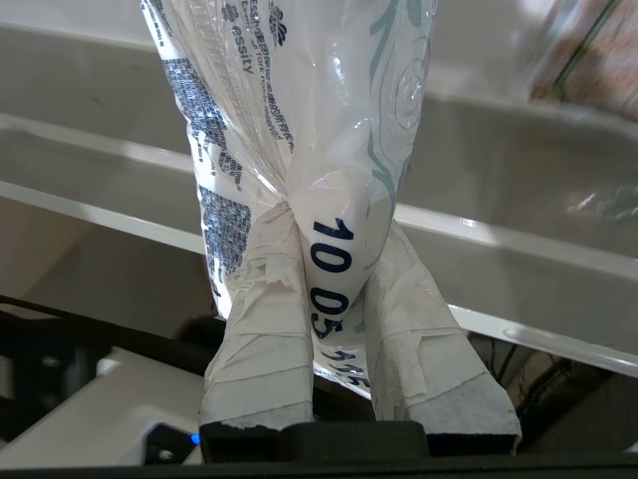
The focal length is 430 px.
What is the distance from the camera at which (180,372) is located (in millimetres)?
361

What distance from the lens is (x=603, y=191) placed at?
0.310m

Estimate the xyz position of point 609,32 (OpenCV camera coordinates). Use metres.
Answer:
(0.194, -0.139, 0.299)

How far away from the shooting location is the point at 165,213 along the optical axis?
28.4cm

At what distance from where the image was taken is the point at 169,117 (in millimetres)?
343

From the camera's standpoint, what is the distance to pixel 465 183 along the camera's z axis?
31.2 centimetres

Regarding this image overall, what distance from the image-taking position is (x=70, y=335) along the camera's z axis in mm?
386

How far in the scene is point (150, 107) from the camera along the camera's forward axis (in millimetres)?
351

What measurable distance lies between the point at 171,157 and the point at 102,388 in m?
0.191

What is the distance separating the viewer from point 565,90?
0.334 meters

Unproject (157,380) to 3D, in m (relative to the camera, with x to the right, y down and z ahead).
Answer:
(-0.135, 0.117, 0.346)

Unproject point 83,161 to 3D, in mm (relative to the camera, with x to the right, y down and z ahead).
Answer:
(-182, -60, 317)

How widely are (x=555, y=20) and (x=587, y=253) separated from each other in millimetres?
162

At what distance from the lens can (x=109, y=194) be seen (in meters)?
0.296

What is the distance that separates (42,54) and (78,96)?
11.1cm

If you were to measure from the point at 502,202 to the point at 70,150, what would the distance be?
325 millimetres

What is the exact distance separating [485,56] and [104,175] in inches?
11.87

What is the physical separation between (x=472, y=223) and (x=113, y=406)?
0.291 meters
